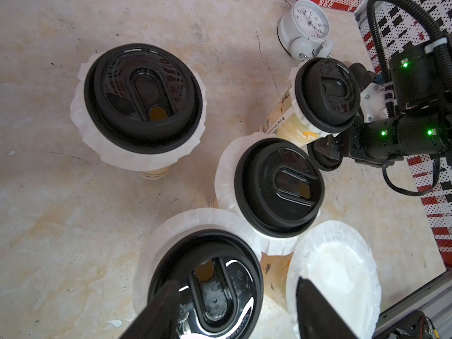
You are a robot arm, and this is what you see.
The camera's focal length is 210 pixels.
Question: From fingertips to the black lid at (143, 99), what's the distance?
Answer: Approx. 5.6 in.

